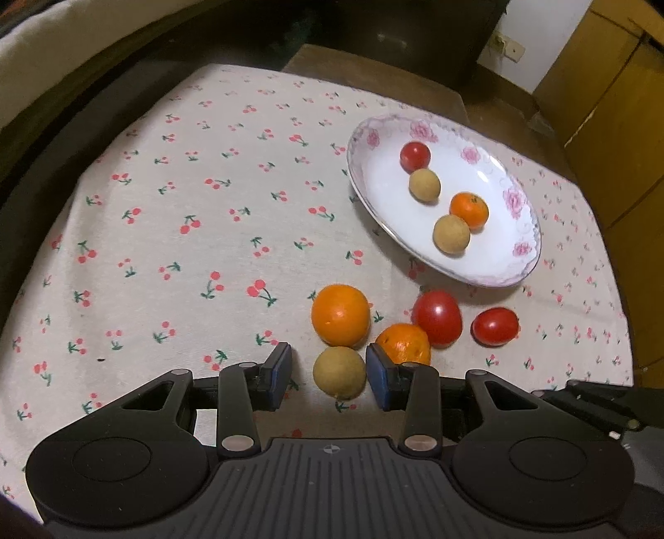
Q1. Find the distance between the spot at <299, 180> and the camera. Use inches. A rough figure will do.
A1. About 9 in.

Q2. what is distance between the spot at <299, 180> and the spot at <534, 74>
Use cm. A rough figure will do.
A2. They're about 150 cm apart.

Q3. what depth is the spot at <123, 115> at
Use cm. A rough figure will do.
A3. Approximately 21 cm.

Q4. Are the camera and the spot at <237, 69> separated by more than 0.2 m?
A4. yep

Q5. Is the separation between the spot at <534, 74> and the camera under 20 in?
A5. nope

